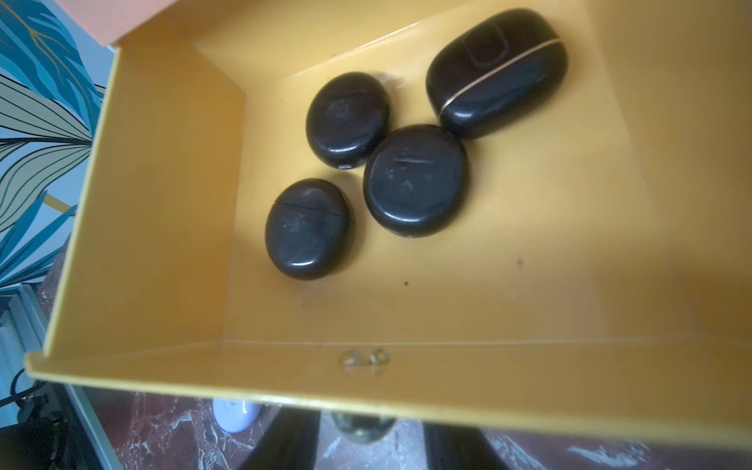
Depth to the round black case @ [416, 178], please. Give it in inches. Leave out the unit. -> 4.4
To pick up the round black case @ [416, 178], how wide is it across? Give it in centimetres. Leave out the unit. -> 4.4
